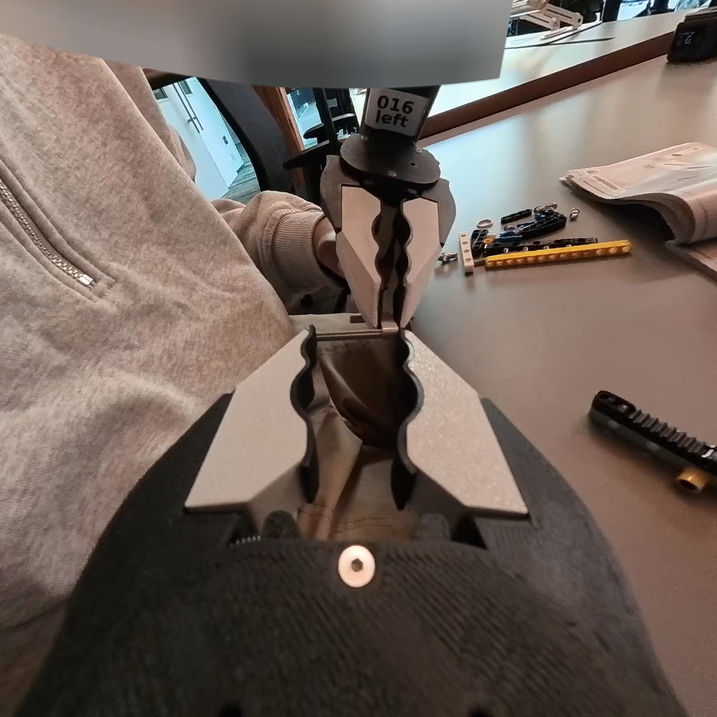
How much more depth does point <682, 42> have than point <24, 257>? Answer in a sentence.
The gap is 374 mm.
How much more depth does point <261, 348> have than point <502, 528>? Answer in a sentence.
The gap is 162 mm.
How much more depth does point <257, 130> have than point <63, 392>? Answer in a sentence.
The gap is 878 mm.
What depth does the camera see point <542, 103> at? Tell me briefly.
587 mm from the camera.
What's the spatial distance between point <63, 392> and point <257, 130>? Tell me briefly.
Somewhere around 1191 mm.
